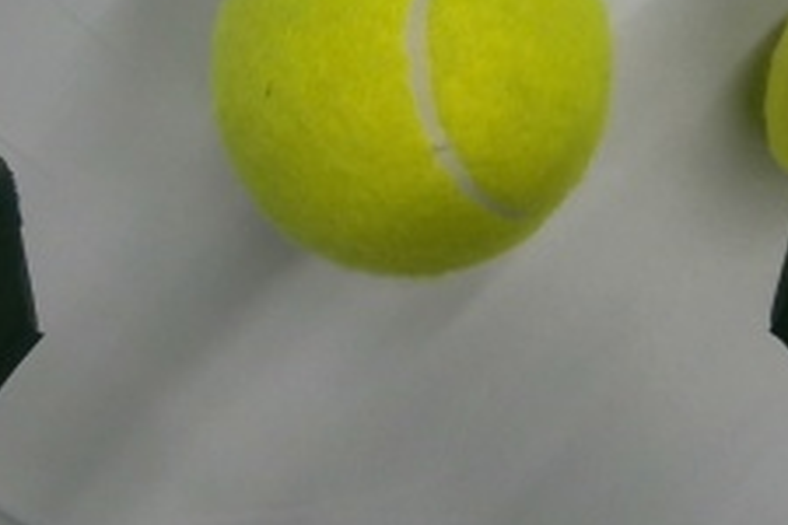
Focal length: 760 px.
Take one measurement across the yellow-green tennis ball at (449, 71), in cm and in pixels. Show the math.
True size ≈ 5.9 cm
Opposite edges: (215, 71), (607, 71)
Size in the image = 607 - 215 = 392 px
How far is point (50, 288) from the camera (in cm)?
16.4
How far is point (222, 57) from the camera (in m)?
0.11
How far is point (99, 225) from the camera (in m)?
0.16
